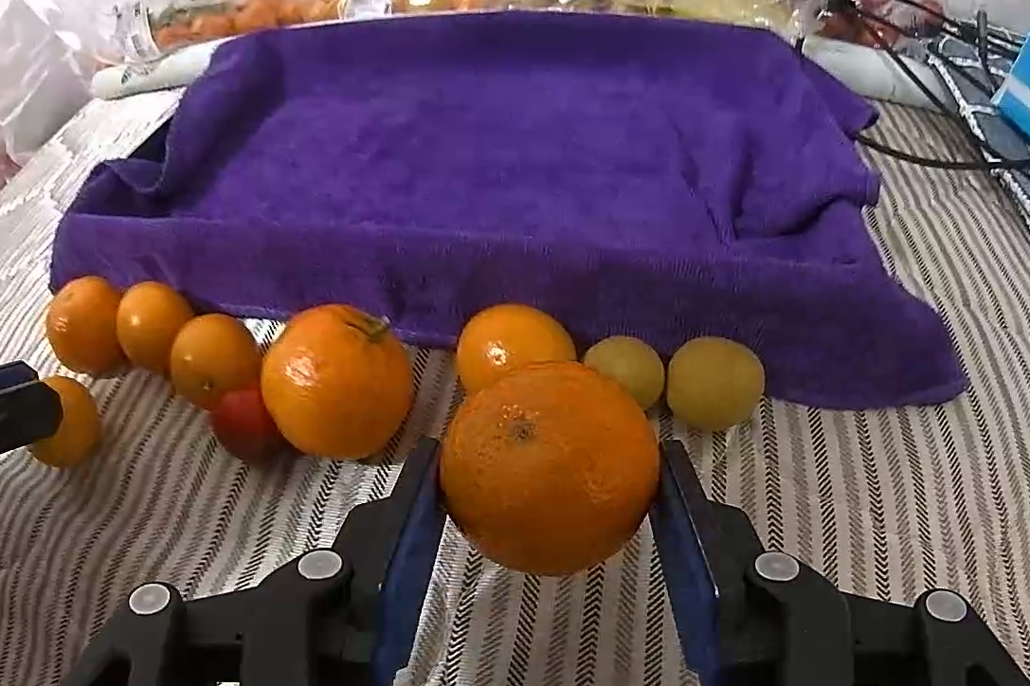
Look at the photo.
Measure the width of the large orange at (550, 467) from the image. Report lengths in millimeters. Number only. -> 39
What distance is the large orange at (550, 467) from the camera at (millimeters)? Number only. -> 95
